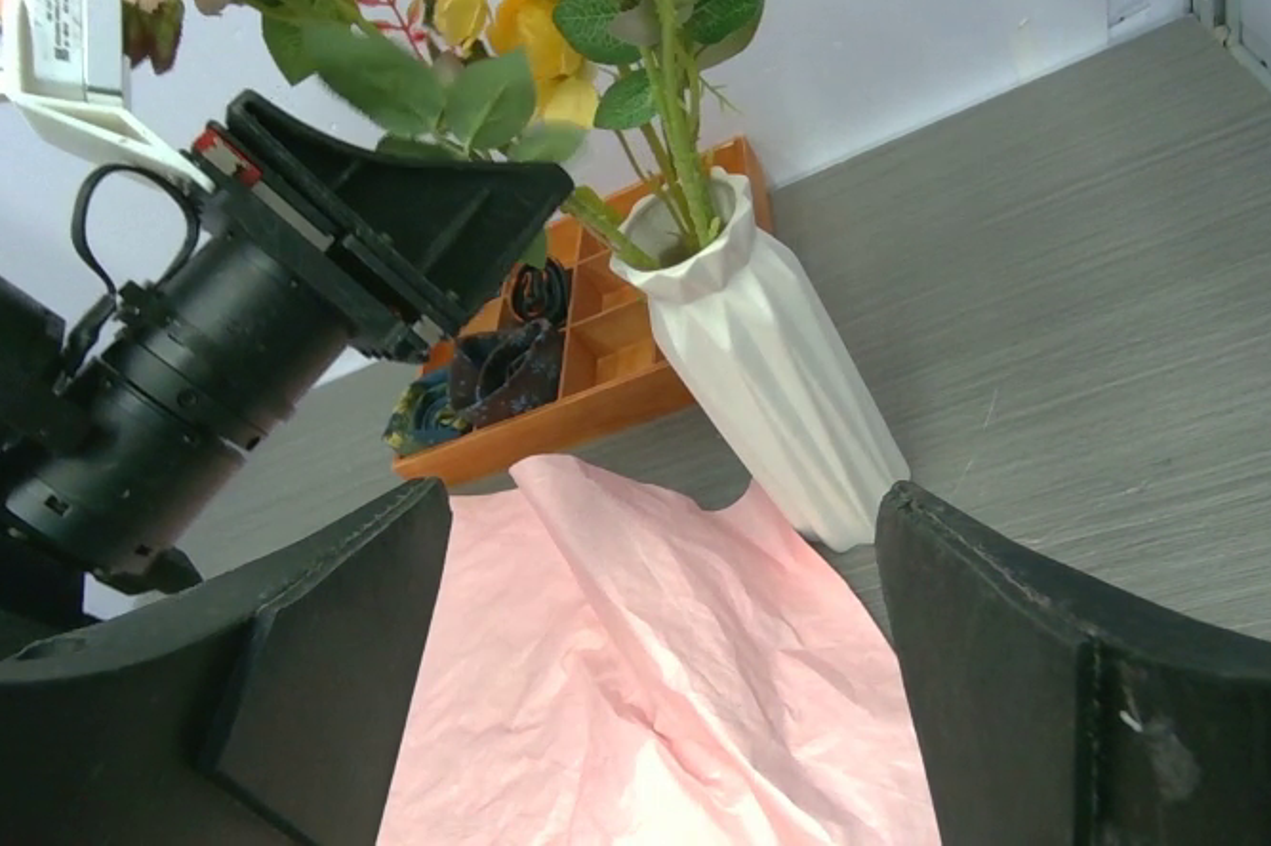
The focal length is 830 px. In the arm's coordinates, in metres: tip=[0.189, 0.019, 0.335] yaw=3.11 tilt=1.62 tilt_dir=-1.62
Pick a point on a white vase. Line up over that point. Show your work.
White vase: at (746, 336)
Where the gripper would land: below the picture
Error right in the picture: about -0.030 m
Error up in the picture: about 0.183 m
Picture right, in the arm's axes = (cos(yaw), sin(yaw)) = (cos(3.11), sin(3.11)) = (-1.000, 0.032)
Picture up, in the arm's axes = (-sin(yaw), cos(yaw)) = (-0.032, -1.000)
Move = error right * picture right + error up * picture up = -0.030 * (-1.000, 0.032) + 0.183 * (-0.032, -1.000) = (0.024, -0.184) m
New position = tip + move = (0.189, 0.019) + (0.024, -0.184) = (0.213, -0.165) m
Distance to move = sqrt(0.024^2 + (-0.184)^2) = 0.186 m
Lined up to begin with (within 0.02 m)? 0.186 >= 0.02, so no
